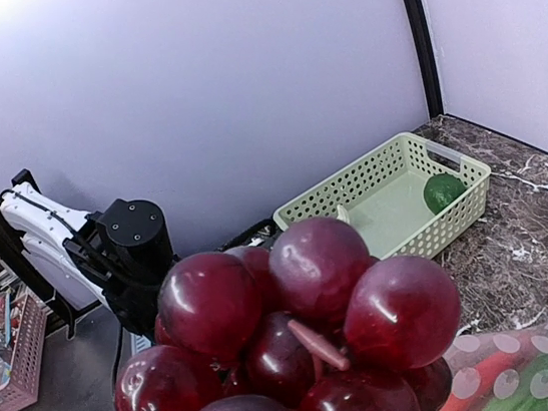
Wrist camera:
Q1. Length of the straight line joining the spot at pixel (425, 61) and the spot at pixel (361, 406)?
Options: 1238 mm | 838 mm
A1. 838 mm

Q2. The spot at pixel (330, 304) is how far from the spot at pixel (256, 203)?
Options: 136 mm | 297 mm | 647 mm | 63 mm
A2. 647 mm

Q3. Any idea how far the spot at pixel (306, 397) is from the spot at pixel (206, 144)?
Options: 415 mm | 869 mm | 600 mm | 287 mm
A3. 600 mm

